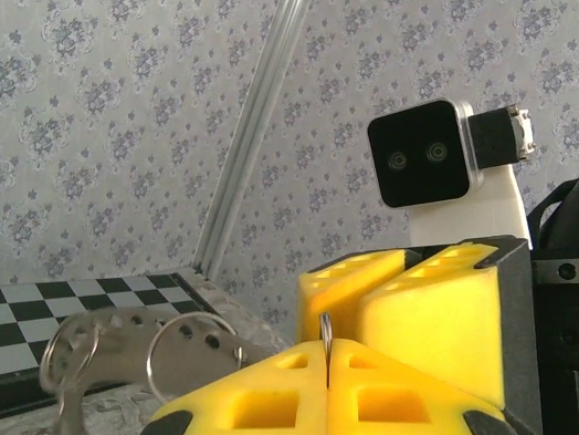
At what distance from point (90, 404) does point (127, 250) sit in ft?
1.075

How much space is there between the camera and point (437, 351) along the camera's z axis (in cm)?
10.2

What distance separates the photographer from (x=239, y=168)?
0.888 m

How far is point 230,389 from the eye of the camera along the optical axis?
0.237 feet

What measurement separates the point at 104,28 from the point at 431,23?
0.495 m

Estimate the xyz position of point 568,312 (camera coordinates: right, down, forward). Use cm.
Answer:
(9.5, 3.3, 14.2)

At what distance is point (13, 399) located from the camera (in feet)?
1.481

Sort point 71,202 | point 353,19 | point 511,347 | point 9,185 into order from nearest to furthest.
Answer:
point 511,347, point 9,185, point 71,202, point 353,19

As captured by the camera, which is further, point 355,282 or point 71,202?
point 71,202

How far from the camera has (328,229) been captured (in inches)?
31.76

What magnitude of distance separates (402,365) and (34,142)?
0.621 metres

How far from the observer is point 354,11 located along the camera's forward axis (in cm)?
75.8

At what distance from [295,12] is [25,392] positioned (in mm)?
716

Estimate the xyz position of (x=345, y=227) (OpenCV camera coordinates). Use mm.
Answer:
(102, 18, 788)

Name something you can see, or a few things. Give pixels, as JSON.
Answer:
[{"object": "keyring", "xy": [325, 327]}]

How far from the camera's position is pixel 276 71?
0.837 meters

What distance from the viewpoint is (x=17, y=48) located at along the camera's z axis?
51.4 centimetres

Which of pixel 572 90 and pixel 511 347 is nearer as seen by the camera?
pixel 511 347
